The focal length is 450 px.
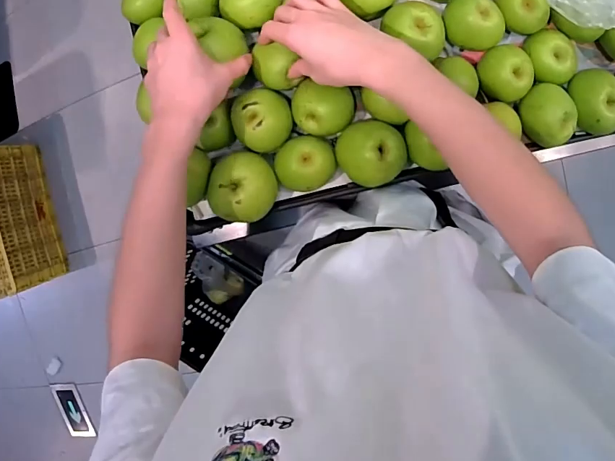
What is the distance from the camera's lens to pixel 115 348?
38.2cm

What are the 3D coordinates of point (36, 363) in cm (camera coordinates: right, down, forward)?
(-129.6, 63.8, 178.3)

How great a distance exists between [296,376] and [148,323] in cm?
16.3

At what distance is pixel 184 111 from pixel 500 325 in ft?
1.126

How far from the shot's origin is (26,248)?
1.435 m

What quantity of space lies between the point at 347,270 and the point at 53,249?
5.309 feet

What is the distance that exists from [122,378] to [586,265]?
1.360 feet

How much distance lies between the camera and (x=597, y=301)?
298 millimetres

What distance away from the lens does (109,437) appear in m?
0.303

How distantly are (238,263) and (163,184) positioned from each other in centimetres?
87.2

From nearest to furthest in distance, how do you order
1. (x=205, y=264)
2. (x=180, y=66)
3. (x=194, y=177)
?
(x=180, y=66) < (x=194, y=177) < (x=205, y=264)

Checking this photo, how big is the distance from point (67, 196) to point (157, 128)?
57.59 inches

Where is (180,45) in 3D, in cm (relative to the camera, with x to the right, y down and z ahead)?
(-12.7, -18.9, 41.1)

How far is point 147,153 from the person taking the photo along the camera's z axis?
0.424 metres

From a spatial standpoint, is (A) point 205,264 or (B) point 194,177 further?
(A) point 205,264

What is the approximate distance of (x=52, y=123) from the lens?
1580mm

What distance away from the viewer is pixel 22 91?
1.563m

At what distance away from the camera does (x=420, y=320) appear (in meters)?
0.336

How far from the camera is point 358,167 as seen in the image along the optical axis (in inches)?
20.14

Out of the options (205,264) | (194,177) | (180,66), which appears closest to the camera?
(180,66)

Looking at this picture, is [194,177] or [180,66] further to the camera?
[194,177]

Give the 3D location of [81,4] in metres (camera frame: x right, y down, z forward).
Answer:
(-0.856, -0.886, 1.393)
